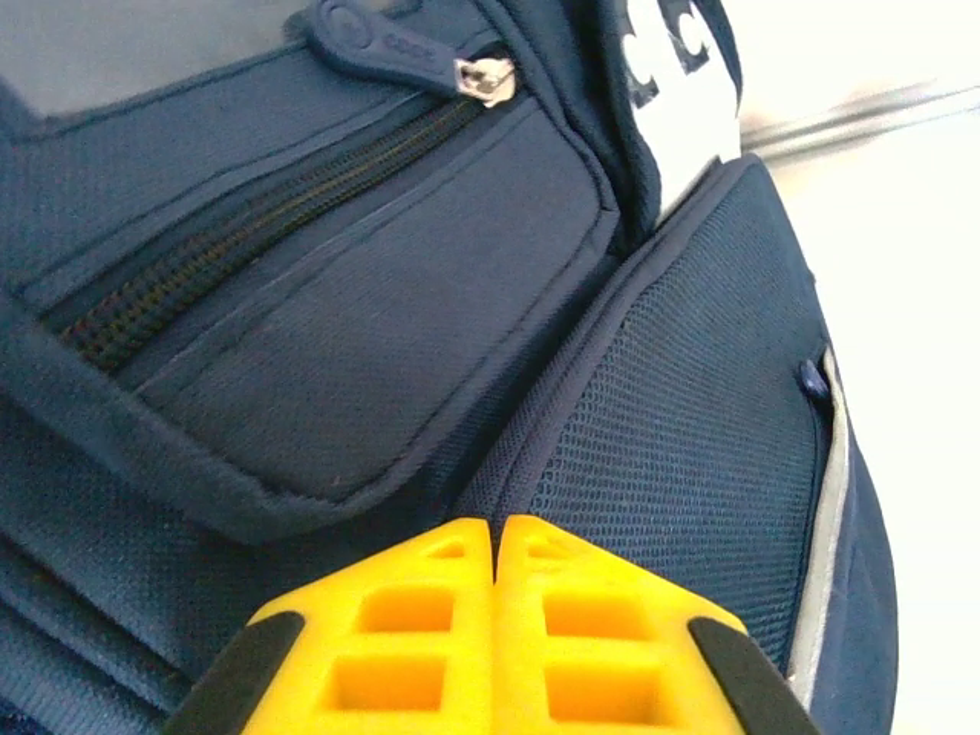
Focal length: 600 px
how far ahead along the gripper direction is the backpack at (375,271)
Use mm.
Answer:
Something like 33 mm.
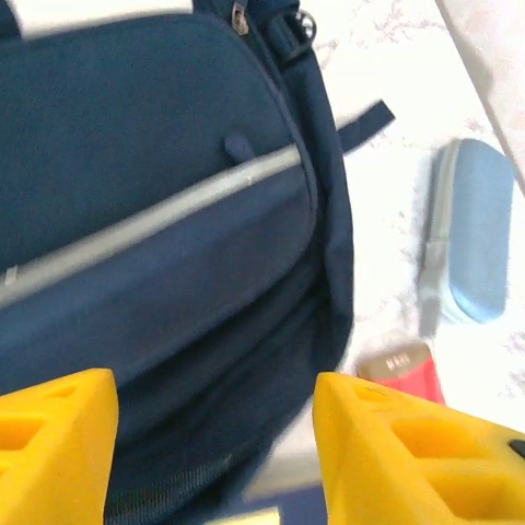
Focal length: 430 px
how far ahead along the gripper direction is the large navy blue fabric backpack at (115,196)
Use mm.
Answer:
Something like 124 mm.
